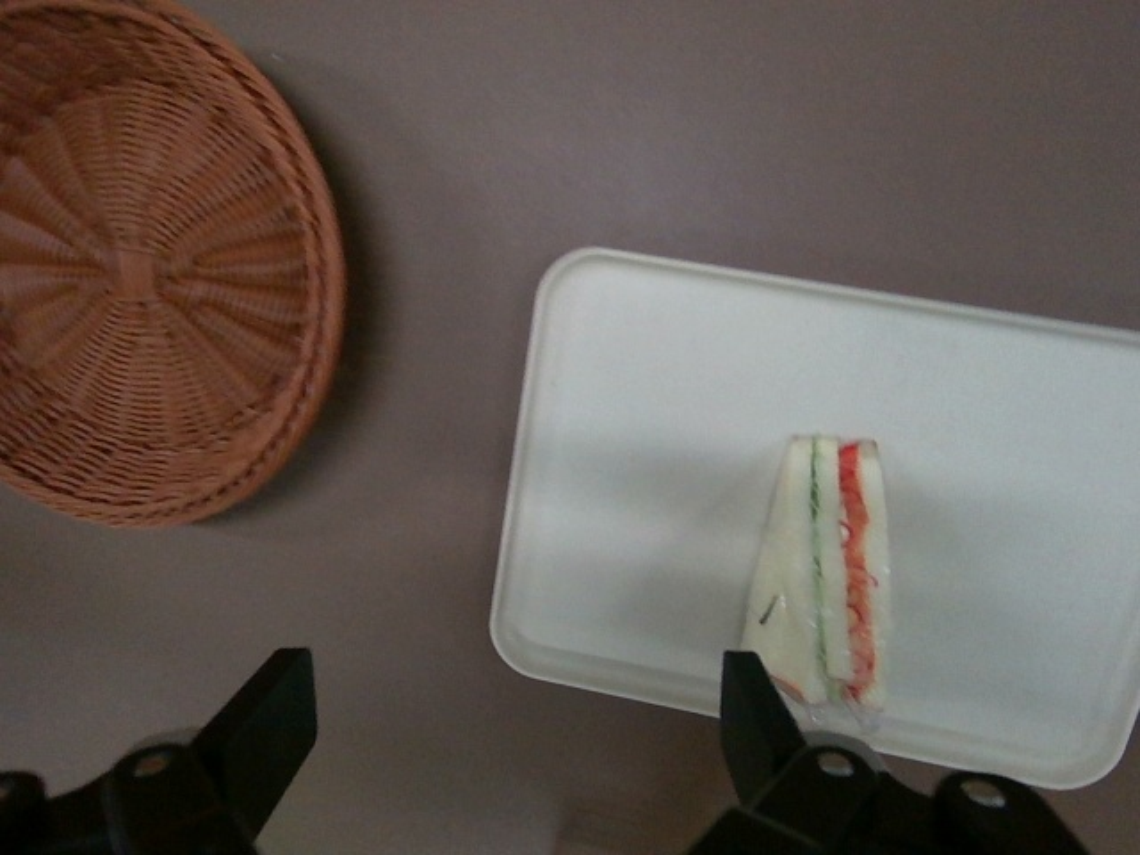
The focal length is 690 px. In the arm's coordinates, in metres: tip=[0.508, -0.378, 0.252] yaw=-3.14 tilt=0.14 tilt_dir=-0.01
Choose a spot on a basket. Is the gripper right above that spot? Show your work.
Basket: pixel (171, 262)
Where the gripper would land: (612, 455)
Error right in the picture: about -0.263 m
Error up in the picture: about 0.117 m
Picture right, in the arm's axes = (cos(yaw), sin(yaw)) = (cos(-3.14), sin(-3.14)) = (-1.000, -0.002)
Picture up, in the arm's axes = (-sin(yaw), cos(yaw)) = (0.002, -1.000)
Move = error right * picture right + error up * picture up = -0.263 * (-1.000, -0.002) + 0.117 * (0.002, -1.000) = (0.263, -0.116) m
New position = tip + move = (0.508, -0.378) + (0.263, -0.116) = (0.771, -0.494) m
Distance to move = sqrt(0.263^2 + (-0.116)^2) = 0.287 m
Lined up (within 0.02 m)? 0.287 >= 0.02, so no
